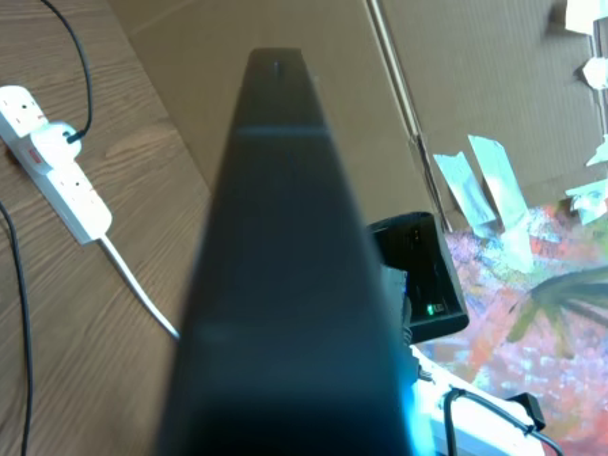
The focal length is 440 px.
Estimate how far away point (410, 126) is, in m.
0.827
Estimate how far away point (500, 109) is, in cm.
79.0
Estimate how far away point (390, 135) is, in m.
0.840
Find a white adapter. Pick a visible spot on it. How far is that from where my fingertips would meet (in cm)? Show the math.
Where the fingertips would meet: at (276, 401), depth ≈ 9.5 cm
White adapter: at (33, 136), depth ≈ 50.2 cm
Forward = object depth - fingertip depth = 50.2 - 9.5 = 40.7 cm
Right of the fingertips ≈ -28.2 cm
Down from the fingertips ≈ -15.8 cm
Straight-line distance = √(forward² + right² + down²) = √(40.7² + (-28.2)² + (-15.8)²) = 52.0 cm
